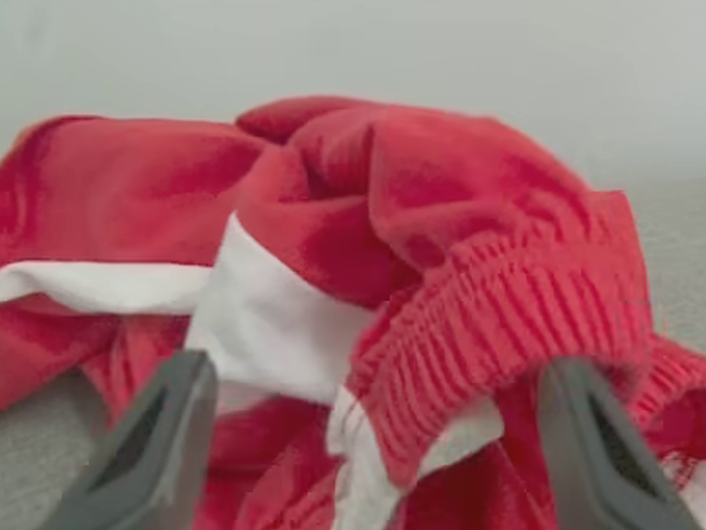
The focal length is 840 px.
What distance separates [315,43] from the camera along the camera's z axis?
55.8 centimetres

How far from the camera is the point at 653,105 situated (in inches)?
28.35

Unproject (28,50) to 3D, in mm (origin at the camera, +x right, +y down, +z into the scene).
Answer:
(-185, -121, 484)

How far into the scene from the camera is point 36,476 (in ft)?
0.645

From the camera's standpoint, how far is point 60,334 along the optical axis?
20.6cm

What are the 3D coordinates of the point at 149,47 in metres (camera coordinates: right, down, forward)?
(-0.124, -0.130, 0.513)

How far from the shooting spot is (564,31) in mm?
639

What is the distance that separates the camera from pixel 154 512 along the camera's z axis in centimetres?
8.2

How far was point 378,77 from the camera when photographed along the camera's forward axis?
0.591m

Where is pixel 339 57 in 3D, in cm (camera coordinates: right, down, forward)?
(-1.1, -13.9, 57.0)

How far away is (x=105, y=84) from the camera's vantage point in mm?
513

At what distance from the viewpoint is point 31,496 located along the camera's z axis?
192 millimetres
